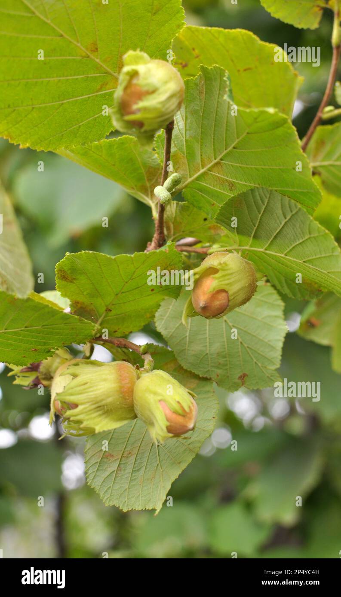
closer: the hazel branch at pixel [161, 206] or the green hazelnut husk at pixel [146, 96] = The green hazelnut husk.
depth at the hazel leaf at pixel [234, 148] = 27.0 cm.
the spot at [158, 2] depth from viewpoint = 26.9 cm.
sensor-to-spot at [226, 357] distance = 32.2 cm.
viewer distance to the spot at [115, 411] = 26.6 cm.
lens-to-spot at [219, 161] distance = 27.9 cm.
Euclidean the hazel branch at pixel [161, 206]–the green hazelnut husk at pixel [146, 96] = 5.8 cm.
